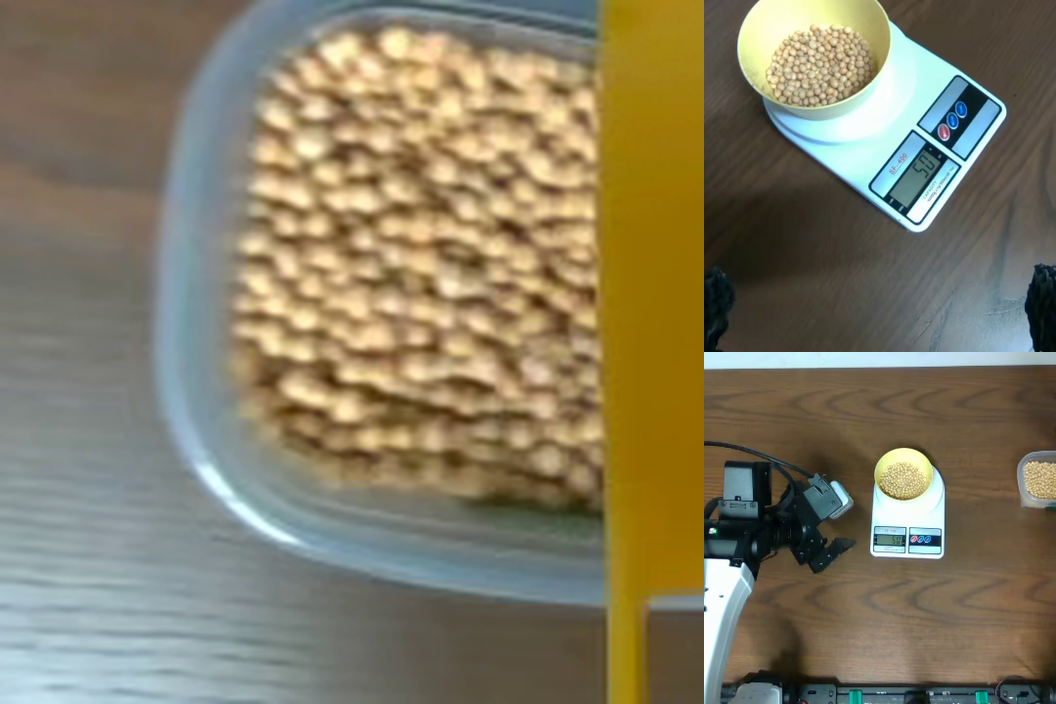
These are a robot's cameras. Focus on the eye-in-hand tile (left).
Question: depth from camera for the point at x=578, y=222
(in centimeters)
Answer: 26.5

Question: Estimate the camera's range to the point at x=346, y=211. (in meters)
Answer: 0.260

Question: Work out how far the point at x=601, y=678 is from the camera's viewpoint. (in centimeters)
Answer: 32.9

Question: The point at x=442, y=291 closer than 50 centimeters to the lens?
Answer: yes

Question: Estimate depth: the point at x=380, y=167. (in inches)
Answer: 10.2

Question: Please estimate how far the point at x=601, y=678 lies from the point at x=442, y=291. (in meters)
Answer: 0.129

